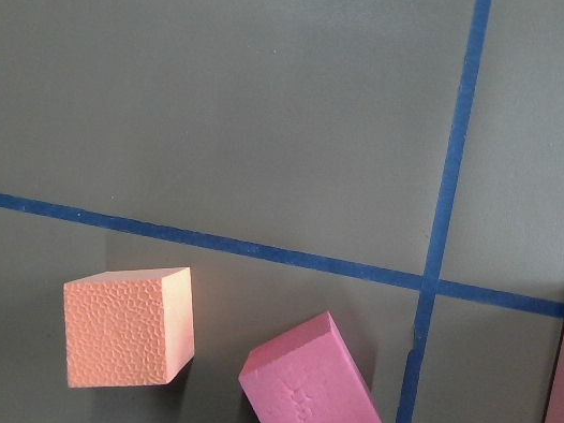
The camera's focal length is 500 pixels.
(1) Depth to pixel x=517, y=288, please.
Options: 0.33 metres | 0.21 metres
Solution: 0.33 metres
(2) From where this photo was taken, how far away is pixel x=127, y=419?
Options: 0.34 metres | 0.11 metres | 0.19 metres
Solution: 0.34 metres
(3) Give me the depth of pixel x=523, y=272.
Options: 0.33 metres | 0.61 metres | 0.18 metres
Solution: 0.33 metres
